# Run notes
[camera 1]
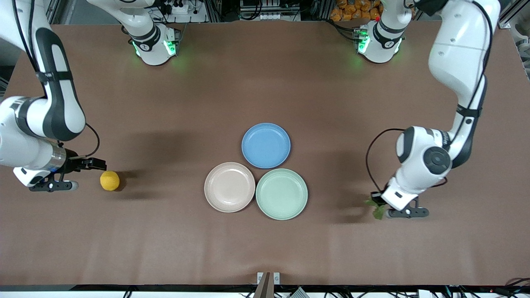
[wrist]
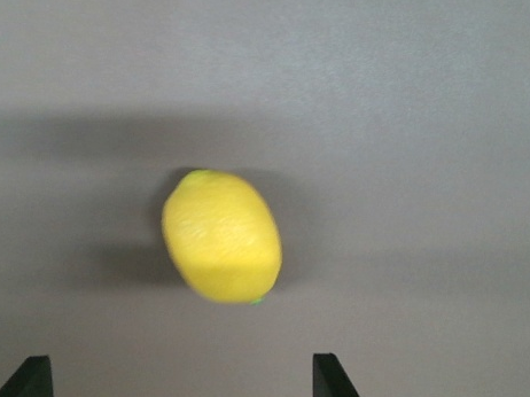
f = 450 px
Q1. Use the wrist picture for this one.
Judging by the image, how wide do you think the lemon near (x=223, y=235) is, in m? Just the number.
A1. 0.068

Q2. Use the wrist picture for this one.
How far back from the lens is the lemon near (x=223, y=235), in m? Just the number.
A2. 0.242

